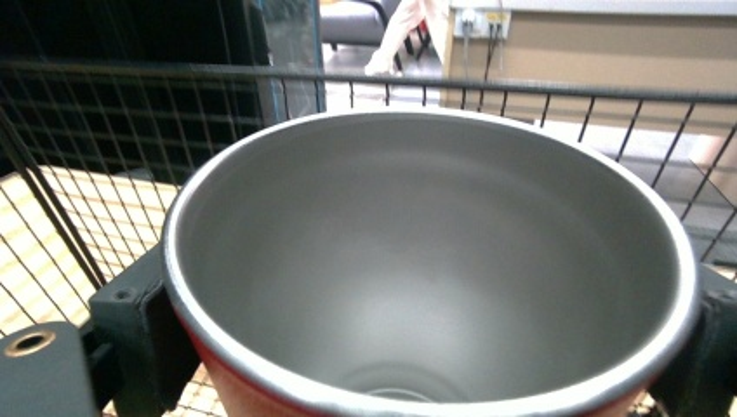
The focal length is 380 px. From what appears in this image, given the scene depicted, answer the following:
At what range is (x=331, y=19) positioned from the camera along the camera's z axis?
3013mm

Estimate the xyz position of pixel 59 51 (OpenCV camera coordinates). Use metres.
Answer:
(-0.847, -0.438, 1.034)

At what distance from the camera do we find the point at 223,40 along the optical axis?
1.139 meters

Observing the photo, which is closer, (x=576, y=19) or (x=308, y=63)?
(x=576, y=19)

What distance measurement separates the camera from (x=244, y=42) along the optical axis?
1.167 metres

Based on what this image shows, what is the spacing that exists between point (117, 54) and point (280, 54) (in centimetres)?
53.4

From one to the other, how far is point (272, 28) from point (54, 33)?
0.629m

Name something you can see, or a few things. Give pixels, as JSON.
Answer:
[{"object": "red metal cup", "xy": [418, 278]}]

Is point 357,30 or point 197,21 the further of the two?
point 357,30

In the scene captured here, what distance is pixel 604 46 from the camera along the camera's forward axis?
1.166m

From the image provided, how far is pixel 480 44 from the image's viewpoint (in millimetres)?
1243

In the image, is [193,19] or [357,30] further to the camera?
[357,30]

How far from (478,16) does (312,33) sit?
0.808 meters

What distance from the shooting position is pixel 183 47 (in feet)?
3.842

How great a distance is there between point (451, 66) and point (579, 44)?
1.312ft

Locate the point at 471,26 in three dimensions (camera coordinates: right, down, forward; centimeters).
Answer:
(34.2, -59.5, 122.1)

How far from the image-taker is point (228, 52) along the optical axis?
116.4 centimetres

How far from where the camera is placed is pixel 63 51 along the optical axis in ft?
3.423
